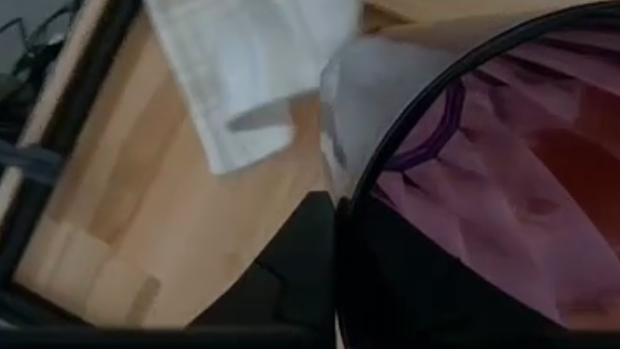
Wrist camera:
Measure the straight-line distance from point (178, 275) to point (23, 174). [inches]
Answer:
5.4in.
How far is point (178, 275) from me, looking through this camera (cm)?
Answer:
43.1cm.
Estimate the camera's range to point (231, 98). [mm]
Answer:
288mm.
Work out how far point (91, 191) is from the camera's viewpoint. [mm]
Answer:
434mm.
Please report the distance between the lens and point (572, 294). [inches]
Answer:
5.4in.
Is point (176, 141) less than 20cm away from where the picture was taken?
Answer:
No.
